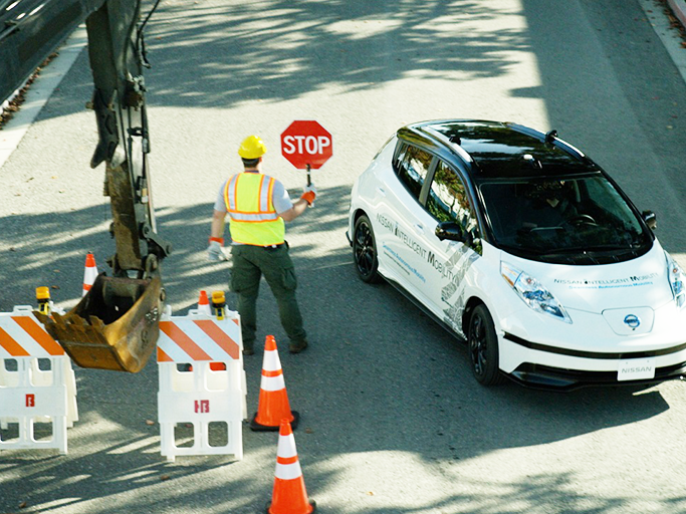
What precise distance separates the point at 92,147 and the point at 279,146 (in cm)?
261

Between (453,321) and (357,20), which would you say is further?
(357,20)

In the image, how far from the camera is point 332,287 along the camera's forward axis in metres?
20.3

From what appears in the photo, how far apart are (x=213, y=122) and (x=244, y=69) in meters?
3.96

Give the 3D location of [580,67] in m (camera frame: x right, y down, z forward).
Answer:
(3.89, -3.11, 32.05)

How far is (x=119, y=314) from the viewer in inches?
587

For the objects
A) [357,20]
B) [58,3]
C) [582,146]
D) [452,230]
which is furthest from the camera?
[357,20]

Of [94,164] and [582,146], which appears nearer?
[94,164]

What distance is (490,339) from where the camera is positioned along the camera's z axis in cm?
1645

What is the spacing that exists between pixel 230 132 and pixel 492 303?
1174 centimetres

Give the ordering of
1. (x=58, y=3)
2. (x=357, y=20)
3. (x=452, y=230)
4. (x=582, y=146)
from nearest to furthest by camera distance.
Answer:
(x=58, y=3), (x=452, y=230), (x=582, y=146), (x=357, y=20)

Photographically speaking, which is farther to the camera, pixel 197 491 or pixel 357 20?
pixel 357 20

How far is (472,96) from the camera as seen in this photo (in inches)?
1169

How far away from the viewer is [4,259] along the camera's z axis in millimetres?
21075

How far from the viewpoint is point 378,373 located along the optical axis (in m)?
17.4

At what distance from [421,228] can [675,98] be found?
12.5 m

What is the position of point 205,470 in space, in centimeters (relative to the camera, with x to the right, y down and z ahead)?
(-106, 164, 1497)

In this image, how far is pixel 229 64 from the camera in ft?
106

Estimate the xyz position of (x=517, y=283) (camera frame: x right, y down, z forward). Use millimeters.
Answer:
(1465, 223, 16359)

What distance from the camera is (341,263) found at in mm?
21182

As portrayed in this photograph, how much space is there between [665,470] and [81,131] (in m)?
14.5

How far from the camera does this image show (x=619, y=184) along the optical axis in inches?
971

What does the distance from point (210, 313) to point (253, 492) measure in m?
1.67
